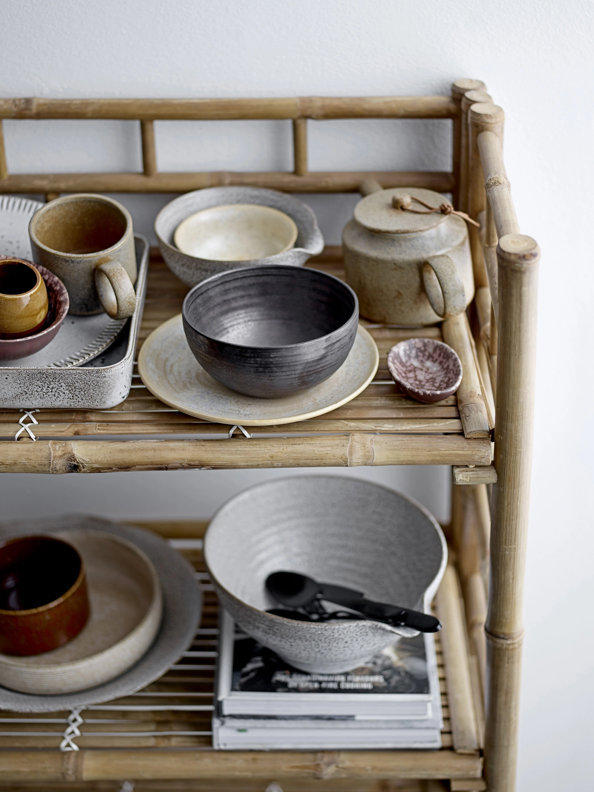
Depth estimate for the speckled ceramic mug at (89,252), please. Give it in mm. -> 1149 millimetres
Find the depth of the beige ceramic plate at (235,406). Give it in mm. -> 1019 millimetres
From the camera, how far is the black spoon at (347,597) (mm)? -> 1212 millimetres
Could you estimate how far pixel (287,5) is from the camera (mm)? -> 1158 millimetres
